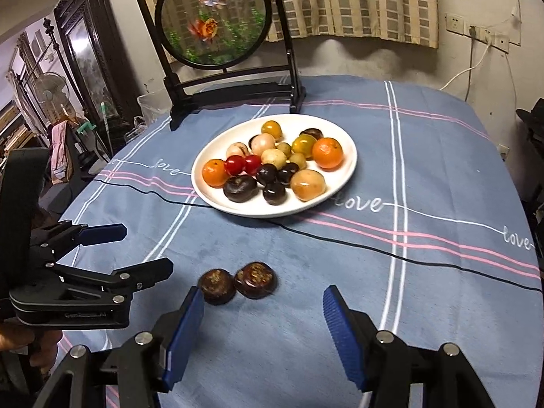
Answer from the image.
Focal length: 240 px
[request] Measure the width of the dark purple-brown fruit near (256,280) from the image. (Unit: centimeters) Leave out the unit.
[reply] 4.1
[request] Distance from camera: which is greater, the plate or the dark purple-brown fruit near (256,280)?
[reply] plate
[request] What's the distance between the plate near (292,123) and the black stand near (186,103) (centimeters)? Leave out the unit.
[reply] 37.3
